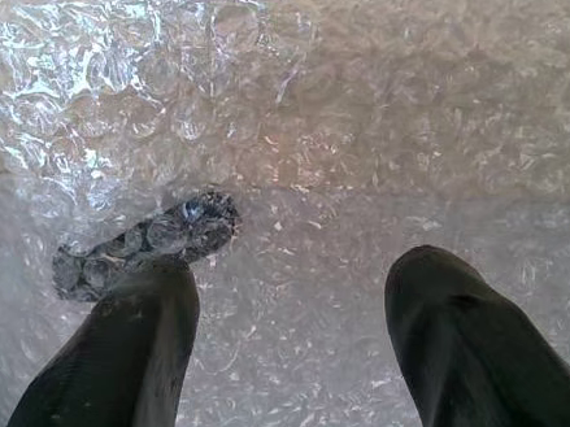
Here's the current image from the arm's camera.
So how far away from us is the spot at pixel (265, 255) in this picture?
146 millimeters
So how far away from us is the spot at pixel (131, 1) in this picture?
123 millimeters
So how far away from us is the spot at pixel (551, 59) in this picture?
125 millimeters
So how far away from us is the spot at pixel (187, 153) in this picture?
135 millimeters
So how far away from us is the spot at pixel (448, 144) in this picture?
134 millimeters
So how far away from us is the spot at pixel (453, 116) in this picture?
132 millimeters
